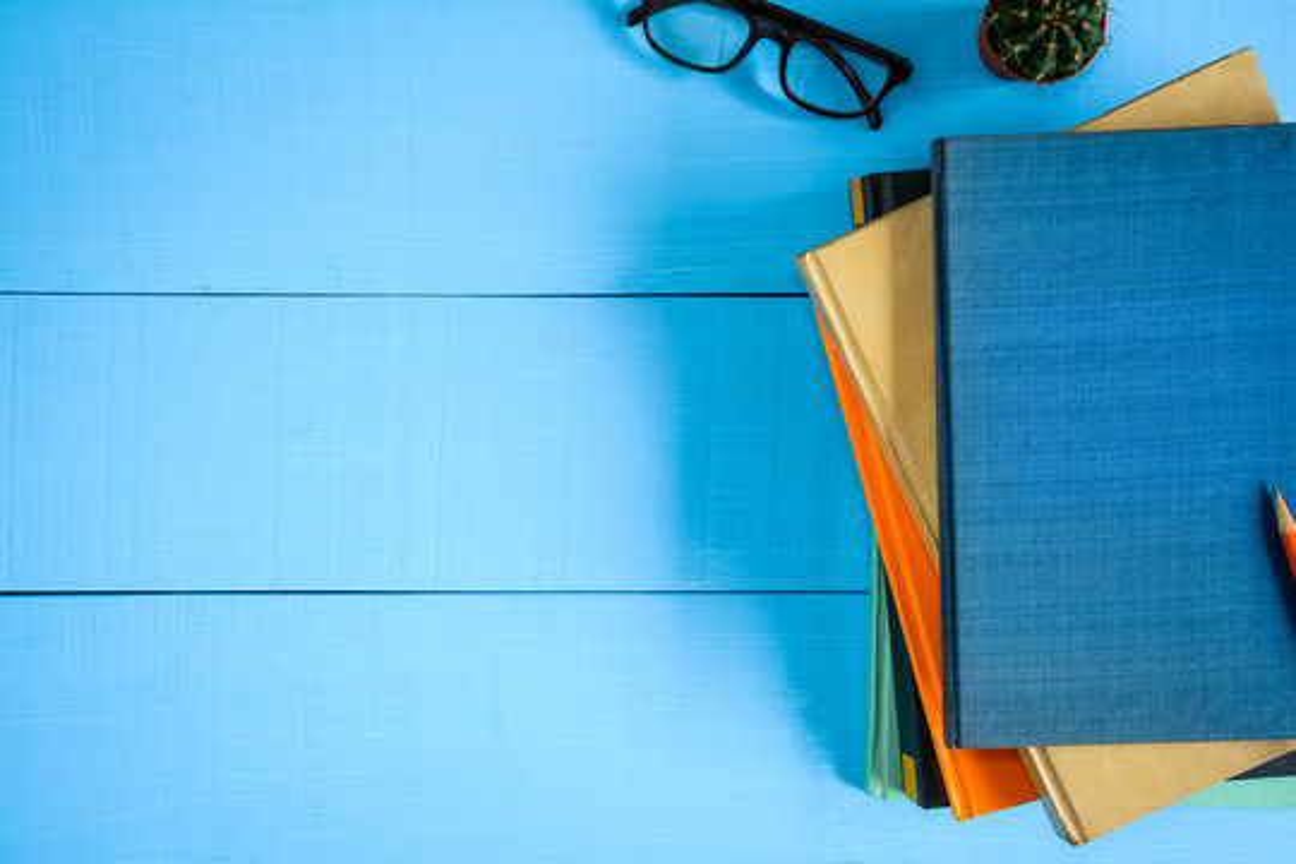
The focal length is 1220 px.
how long the orange book at (922, 596) is? around 223 mm
I need the length of the book spine at (942, 447). around 241 mm
